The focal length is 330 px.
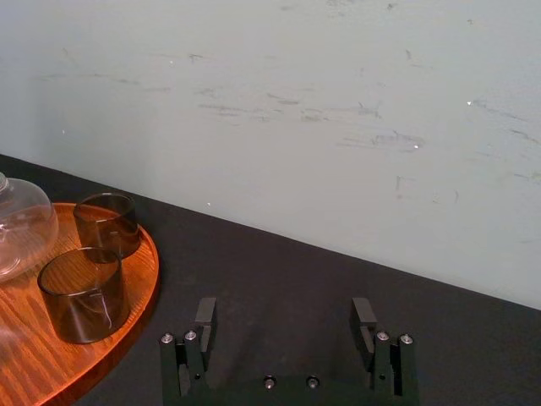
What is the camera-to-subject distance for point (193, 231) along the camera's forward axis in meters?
0.473

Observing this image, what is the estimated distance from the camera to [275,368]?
0.289 meters

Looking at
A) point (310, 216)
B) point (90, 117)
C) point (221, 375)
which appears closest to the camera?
point (221, 375)

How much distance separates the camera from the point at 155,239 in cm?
45.0

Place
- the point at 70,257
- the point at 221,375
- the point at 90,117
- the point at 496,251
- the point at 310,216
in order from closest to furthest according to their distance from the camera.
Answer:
the point at 221,375, the point at 70,257, the point at 496,251, the point at 310,216, the point at 90,117

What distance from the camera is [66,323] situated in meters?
0.280

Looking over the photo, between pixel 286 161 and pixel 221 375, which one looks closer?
pixel 221 375

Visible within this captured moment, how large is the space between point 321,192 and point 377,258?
0.375 ft

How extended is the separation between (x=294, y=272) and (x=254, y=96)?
0.730 ft

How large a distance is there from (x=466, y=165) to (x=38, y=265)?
48.7cm

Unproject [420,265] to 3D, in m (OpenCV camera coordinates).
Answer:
(0.186, 0.072, 0.417)

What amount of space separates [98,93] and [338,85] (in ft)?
1.243

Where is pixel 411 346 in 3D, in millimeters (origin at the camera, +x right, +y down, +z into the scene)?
(62, 62, 147)

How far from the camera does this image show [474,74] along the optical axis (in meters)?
0.313

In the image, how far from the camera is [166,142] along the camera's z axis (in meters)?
0.500

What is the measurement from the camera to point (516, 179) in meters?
0.336

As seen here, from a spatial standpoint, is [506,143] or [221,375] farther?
[506,143]

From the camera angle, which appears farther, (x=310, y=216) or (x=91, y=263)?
(x=310, y=216)

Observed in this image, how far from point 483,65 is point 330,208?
221 millimetres

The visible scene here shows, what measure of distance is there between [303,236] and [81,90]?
0.422 meters

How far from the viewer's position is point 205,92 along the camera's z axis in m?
0.438

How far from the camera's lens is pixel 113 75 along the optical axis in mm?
491

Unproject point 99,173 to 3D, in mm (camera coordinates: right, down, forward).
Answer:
(-308, -61, 590)
